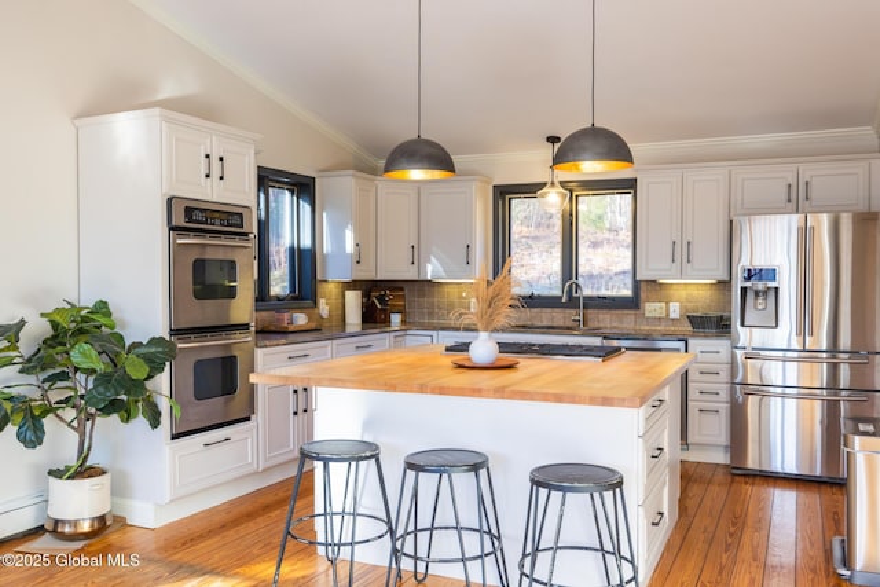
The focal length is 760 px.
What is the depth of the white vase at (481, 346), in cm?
337.0
